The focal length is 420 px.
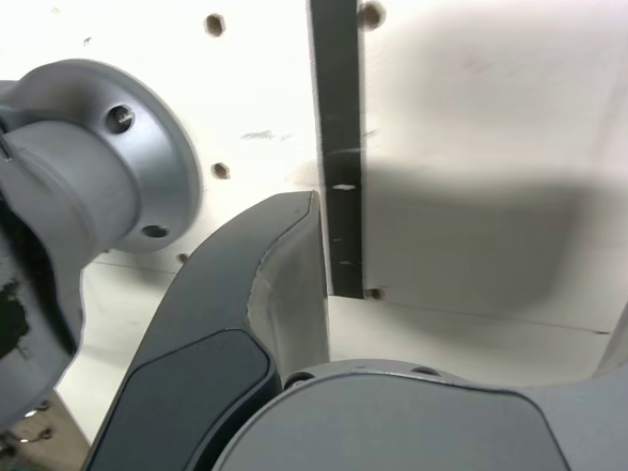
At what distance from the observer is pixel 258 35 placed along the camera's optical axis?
0.167m

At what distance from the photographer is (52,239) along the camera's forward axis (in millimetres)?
156

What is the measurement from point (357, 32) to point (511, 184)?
0.288 feet

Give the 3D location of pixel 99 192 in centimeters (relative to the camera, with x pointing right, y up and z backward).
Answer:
(-9.2, 1.8, -17.9)

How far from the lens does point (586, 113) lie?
5.95 inches

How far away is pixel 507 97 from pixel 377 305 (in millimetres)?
124

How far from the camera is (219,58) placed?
176 millimetres

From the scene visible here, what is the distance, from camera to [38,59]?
0.654ft

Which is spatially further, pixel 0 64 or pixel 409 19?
pixel 0 64

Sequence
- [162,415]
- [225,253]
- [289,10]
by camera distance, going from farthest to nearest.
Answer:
[289,10] → [225,253] → [162,415]

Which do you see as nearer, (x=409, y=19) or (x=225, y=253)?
(x=225, y=253)

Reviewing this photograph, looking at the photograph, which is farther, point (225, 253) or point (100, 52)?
point (100, 52)

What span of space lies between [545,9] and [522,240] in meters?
0.093

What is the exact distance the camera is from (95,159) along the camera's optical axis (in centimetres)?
18.2

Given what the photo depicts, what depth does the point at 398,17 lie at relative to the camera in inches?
5.92

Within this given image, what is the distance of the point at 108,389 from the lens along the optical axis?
0.369 m

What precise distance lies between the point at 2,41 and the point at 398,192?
202 mm

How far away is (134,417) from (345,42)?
0.146 m

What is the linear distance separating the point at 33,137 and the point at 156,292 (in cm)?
13.0

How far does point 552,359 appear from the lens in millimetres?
219

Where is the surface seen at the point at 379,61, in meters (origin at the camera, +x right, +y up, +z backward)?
(0.025, 0.067, -0.160)

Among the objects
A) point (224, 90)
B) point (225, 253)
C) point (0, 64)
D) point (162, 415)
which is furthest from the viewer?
point (0, 64)

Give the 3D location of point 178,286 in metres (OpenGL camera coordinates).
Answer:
(-0.028, -0.011, -0.088)
